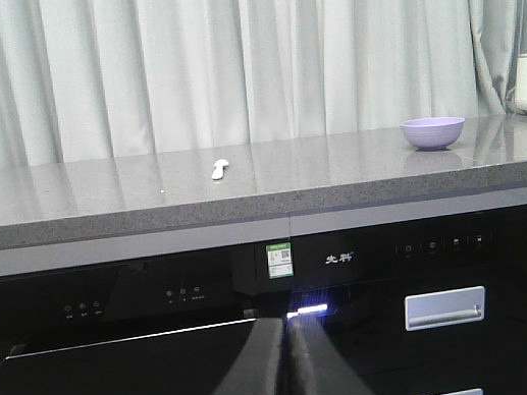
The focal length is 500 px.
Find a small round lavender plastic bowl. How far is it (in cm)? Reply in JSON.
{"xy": [430, 132], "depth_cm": 105.9}
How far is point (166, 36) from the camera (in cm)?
135.8
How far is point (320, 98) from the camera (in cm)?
145.6
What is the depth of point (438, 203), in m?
0.933
